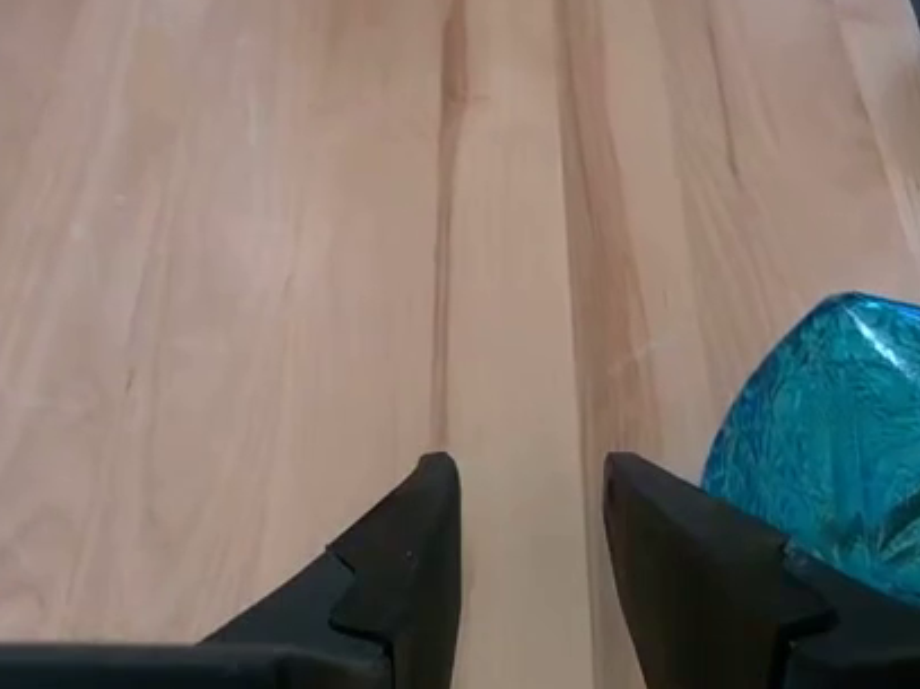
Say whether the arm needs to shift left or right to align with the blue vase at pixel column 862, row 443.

Right

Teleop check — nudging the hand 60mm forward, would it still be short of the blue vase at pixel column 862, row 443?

No

